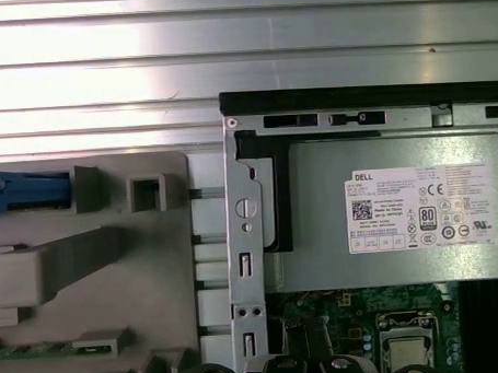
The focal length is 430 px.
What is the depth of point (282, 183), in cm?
21.1
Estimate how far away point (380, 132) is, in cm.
21.8
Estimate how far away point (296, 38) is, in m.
0.386
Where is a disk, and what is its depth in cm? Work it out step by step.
Location: (1, 191)
Opposite edges: (6, 172), (6, 211)
Apparent span = 211 - 172 = 39 px
True span ≈ 2.4 cm
Depth = focal length * true span / apparent span = 430 * 2.4 / 39 = 26.5 cm
